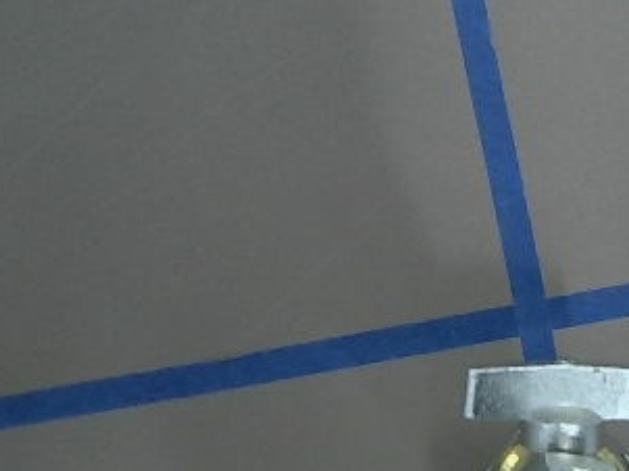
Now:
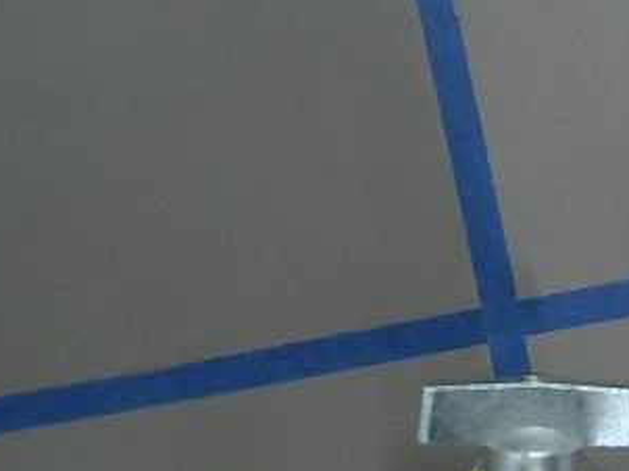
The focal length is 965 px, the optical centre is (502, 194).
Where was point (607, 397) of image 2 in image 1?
[626, 376]
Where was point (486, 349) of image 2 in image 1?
[518, 341]
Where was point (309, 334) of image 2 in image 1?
[362, 327]
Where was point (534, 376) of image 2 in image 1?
[563, 360]
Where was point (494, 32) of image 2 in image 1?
[526, 62]
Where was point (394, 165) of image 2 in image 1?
[438, 179]
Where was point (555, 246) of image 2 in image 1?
[579, 251]
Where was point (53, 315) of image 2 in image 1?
[139, 309]
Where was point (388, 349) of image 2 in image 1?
[432, 340]
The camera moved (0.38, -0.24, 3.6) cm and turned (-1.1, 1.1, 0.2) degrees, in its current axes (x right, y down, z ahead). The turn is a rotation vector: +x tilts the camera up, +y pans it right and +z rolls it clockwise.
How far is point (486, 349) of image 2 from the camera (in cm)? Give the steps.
Same point in image 1: (518, 341)
Lens distortion: small
With the camera's turn undone = (518, 341) rotated by (1.1, -1.1, -0.2) degrees = (500, 322)
Shift in y = 322 - 349 = -27 px
Pixels from centre = 322 - 194 = 128 px
Depth = (focal length * move down - pixels from centre * move ahead) / shift = (965 * (-0.24) - 128 * 3.6) / (-27) = (-231.6 - 460.8) / (-27) = -692.4 / (-27) = 25.6 cm
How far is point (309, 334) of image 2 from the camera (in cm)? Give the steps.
Same point in image 1: (362, 327)
Lens distortion: small
With the camera's turn undone = (362, 327) rotated by (1.1, -1.1, -0.2) degrees = (344, 309)
Shift in x = 344 - 309 = 35 px
Pixels from centre = 344 - 502 = -158 px
Depth = (focal length * move right - pixels from centre * move ahead) / shift = (965 * 0.38 - (-158) * 3.6) / 35 = (366.7 - (-568.8)) / 35 = 935.5 / 35 = 26.7 cm
